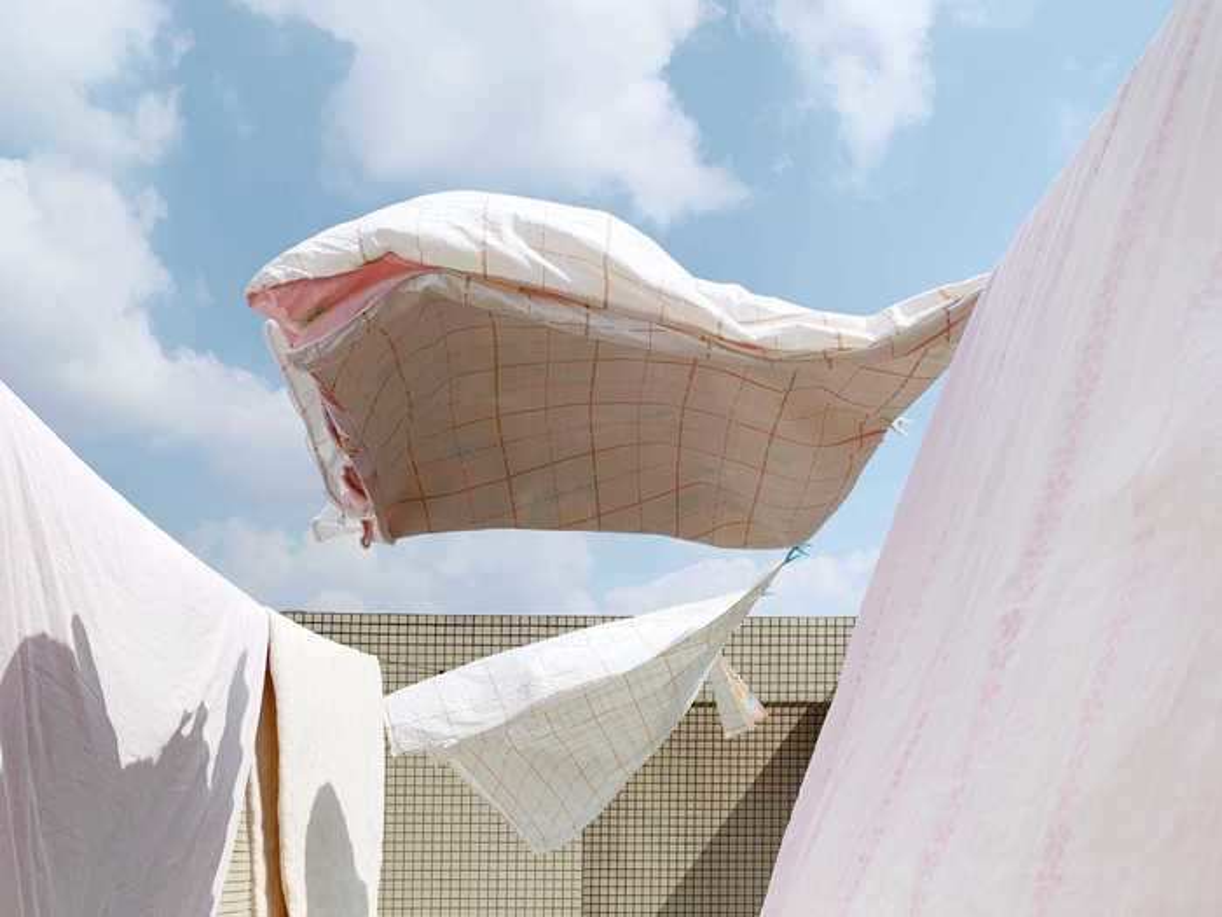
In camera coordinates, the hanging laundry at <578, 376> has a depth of 421.0 cm.
